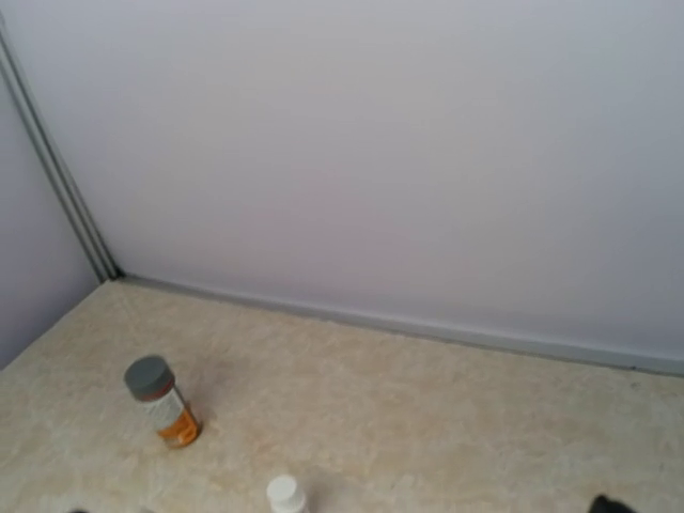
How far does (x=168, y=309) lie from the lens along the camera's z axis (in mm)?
871

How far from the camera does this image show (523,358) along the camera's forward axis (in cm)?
61.5

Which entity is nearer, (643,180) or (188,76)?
(643,180)

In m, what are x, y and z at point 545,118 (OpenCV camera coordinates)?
(0.200, -0.133, 0.494)

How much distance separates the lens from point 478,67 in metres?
0.499

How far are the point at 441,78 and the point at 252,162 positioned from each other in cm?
28.8

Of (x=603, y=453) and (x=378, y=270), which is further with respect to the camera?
(x=378, y=270)

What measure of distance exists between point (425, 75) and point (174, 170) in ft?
1.396

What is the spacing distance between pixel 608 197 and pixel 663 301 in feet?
0.461

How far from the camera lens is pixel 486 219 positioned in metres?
0.590

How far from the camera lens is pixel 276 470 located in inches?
21.97

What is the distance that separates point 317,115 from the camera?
2.022 feet

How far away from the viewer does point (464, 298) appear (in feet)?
2.197

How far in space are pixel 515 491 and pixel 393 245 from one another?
323 millimetres

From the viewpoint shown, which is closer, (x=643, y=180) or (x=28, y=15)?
(x=643, y=180)

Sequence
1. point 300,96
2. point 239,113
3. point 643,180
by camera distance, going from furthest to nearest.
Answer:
point 239,113 → point 300,96 → point 643,180

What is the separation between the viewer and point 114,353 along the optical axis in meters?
0.801

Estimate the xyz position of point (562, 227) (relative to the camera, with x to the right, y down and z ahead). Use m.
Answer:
(0.238, -0.031, 0.550)

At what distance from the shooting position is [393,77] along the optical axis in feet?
1.790

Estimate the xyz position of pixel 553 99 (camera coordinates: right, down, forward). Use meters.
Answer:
(0.203, -0.147, 0.480)

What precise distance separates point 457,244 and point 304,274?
0.814 ft

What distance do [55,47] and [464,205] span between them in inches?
26.01

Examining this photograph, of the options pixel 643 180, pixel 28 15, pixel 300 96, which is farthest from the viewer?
pixel 28 15
